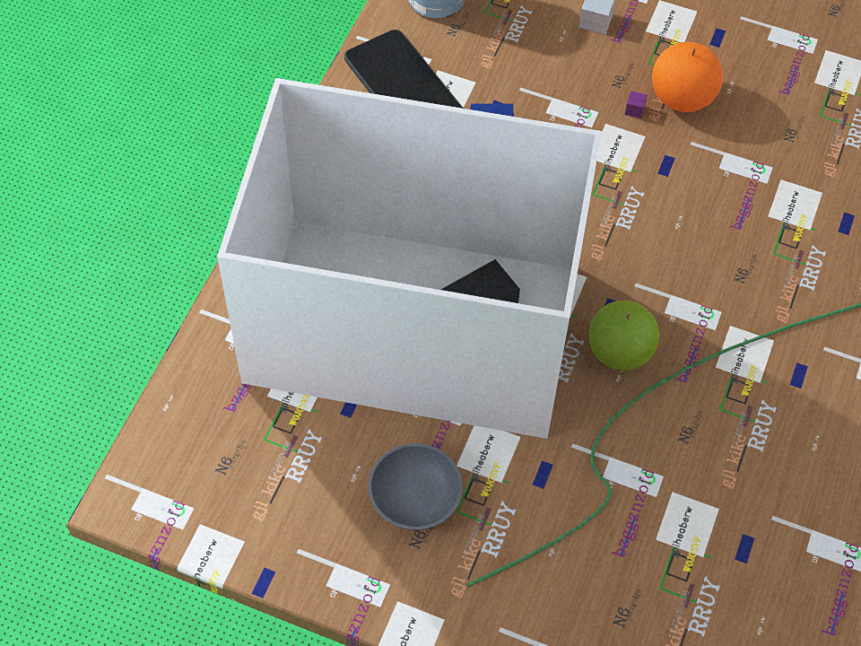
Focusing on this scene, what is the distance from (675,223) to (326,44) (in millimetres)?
1181

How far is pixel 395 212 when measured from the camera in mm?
1487

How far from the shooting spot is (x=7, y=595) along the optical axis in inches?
80.60

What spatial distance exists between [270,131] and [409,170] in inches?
5.88

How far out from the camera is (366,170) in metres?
1.438

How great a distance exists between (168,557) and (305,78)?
4.418 ft

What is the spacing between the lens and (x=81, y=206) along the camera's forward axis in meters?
2.389

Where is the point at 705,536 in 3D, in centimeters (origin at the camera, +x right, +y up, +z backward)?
(25.2, -19.6, -136.4)

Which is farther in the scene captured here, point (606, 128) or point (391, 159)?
point (606, 128)

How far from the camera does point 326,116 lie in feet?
4.522

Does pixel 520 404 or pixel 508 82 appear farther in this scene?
pixel 508 82

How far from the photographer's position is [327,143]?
1.413 m

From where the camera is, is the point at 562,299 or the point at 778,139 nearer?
the point at 562,299

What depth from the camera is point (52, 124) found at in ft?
8.122

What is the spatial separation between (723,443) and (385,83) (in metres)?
0.543

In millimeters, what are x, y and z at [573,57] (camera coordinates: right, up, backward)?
(160, 296, -1662)

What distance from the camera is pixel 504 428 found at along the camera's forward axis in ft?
4.635
